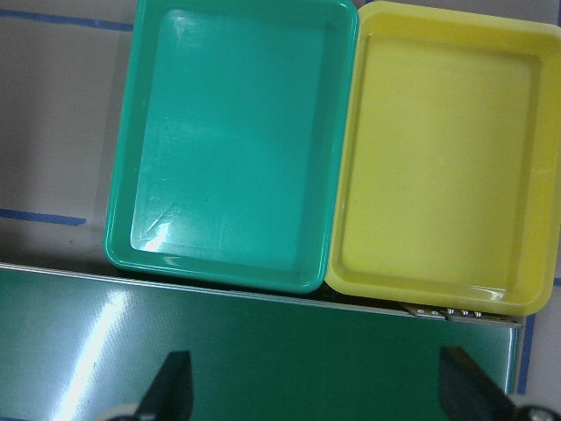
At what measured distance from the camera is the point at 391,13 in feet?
1.52

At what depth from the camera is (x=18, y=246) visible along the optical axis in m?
0.48

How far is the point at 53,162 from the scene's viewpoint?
1.585ft

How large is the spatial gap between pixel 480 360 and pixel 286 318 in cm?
20.4

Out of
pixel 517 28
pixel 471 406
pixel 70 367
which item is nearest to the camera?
pixel 471 406

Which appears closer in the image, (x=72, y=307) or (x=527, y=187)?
(x=72, y=307)

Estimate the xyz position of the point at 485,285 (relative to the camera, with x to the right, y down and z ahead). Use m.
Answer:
(0.240, 0.089, 0.482)

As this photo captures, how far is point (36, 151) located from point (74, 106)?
7.0 centimetres

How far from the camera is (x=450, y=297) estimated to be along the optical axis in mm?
455

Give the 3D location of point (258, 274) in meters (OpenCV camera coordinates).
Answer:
(-0.028, 0.073, 0.465)

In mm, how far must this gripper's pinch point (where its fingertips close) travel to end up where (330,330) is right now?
265

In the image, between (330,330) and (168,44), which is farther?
(168,44)

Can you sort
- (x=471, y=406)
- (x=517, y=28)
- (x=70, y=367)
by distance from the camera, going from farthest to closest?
(x=517, y=28)
(x=70, y=367)
(x=471, y=406)

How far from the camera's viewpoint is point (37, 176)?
48.3 centimetres

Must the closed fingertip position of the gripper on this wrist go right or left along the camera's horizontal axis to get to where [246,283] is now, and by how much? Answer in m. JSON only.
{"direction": "left", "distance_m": 0.051}

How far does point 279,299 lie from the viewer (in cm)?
41.8

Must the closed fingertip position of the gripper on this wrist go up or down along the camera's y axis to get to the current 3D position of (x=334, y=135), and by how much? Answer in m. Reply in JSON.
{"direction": "up", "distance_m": 0.142}

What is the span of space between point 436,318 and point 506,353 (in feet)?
0.26

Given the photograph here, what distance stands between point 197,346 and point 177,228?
139 mm

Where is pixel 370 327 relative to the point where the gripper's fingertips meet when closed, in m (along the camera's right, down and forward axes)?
(0.078, 0.061, 0.255)

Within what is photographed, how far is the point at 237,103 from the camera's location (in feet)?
1.58

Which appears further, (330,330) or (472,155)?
(472,155)

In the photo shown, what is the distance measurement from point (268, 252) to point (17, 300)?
0.27m

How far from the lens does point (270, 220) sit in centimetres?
48.0

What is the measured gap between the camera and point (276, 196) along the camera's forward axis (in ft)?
1.58

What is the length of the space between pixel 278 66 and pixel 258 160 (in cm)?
11.5

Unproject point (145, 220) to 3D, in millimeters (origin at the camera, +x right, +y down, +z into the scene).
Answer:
(-161, 12, 480)
